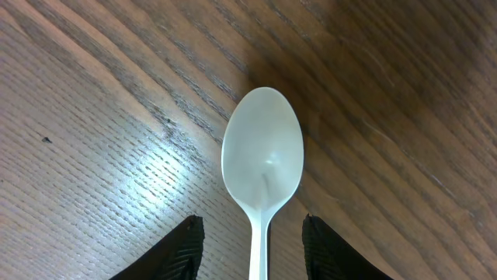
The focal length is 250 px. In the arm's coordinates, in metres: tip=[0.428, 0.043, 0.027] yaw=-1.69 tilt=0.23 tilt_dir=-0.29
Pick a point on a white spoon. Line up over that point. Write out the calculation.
White spoon: pixel (263, 159)
Going straight down, the gripper lands at: (246, 199)
Error right in the picture ~ 0.008 m
Error up in the picture ~ 0.019 m
Picture right, in the arm's axes = (cos(yaw), sin(yaw)) = (cos(-1.69), sin(-1.69)) = (-0.119, -0.993)
Picture up, in the arm's axes = (-sin(yaw), cos(yaw)) = (0.993, -0.119)
Move = error right * picture right + error up * picture up = 0.008 * (-0.119, -0.993) + 0.019 * (0.993, -0.119) = (0.018, -0.010) m
Target = tip + move = (0.428, 0.043) + (0.018, -0.010) = (0.446, 0.033) m
Distance to move = sqrt(0.018**2 + (-0.010)**2) = 0.021 m
Lined up already (within 0.02 m)? 0.021 >= 0.02, so no
